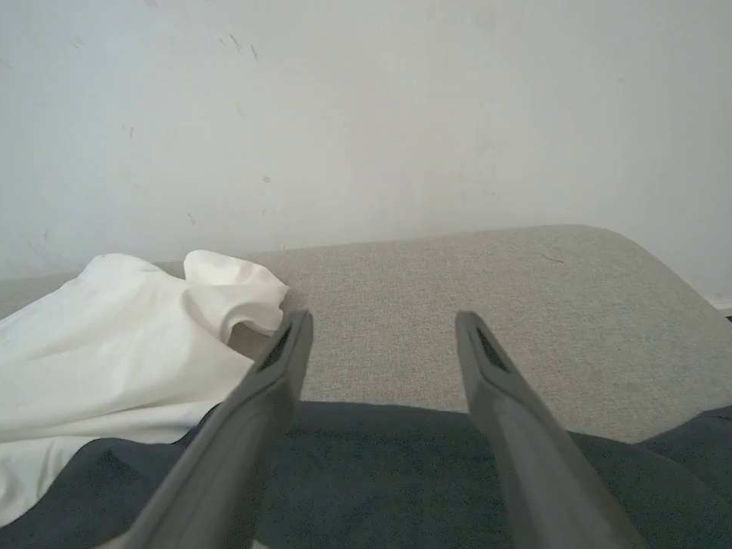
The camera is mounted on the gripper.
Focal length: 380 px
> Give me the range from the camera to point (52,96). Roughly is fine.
45 centimetres.
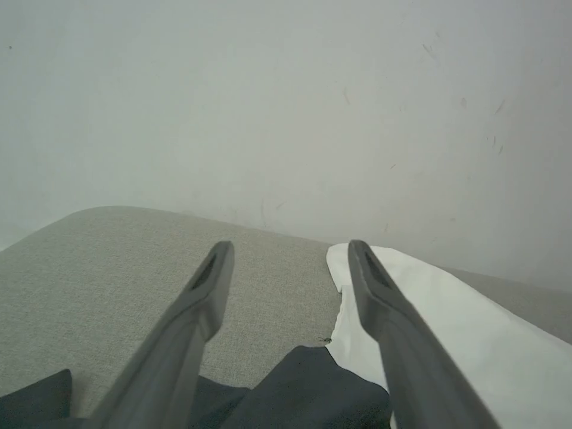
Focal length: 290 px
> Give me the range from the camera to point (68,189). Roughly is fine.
67 centimetres.
